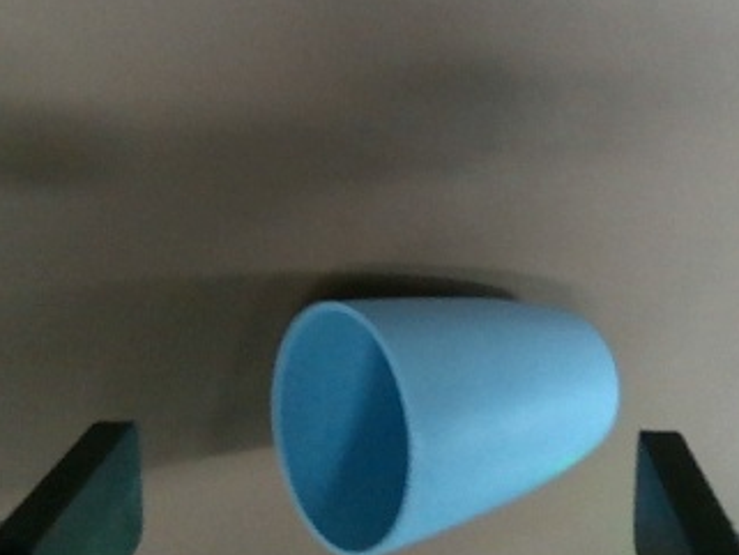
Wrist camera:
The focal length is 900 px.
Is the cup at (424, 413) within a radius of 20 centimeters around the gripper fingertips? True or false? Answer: true
